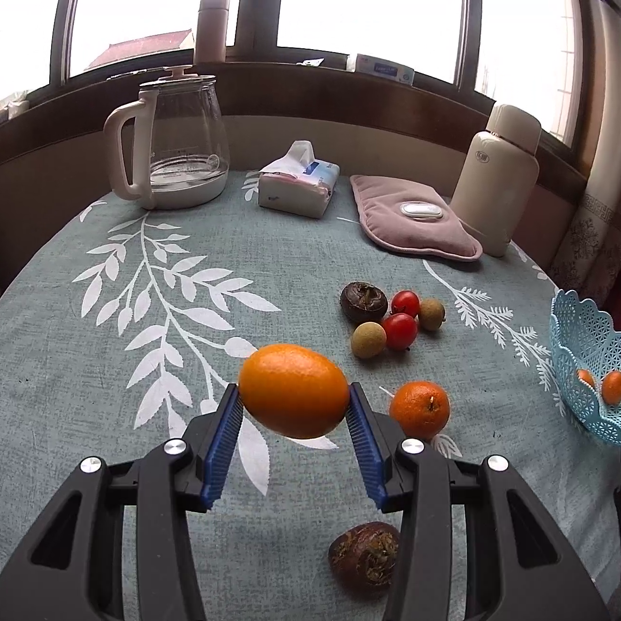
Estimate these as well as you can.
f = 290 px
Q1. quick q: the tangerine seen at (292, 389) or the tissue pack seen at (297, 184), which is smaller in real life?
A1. the tangerine

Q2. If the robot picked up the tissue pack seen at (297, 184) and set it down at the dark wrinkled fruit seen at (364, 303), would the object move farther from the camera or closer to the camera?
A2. closer

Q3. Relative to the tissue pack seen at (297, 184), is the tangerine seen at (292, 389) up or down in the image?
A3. down

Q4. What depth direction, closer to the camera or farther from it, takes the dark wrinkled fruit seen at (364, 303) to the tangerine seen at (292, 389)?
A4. closer

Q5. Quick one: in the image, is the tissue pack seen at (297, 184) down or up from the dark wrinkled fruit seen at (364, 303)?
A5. up

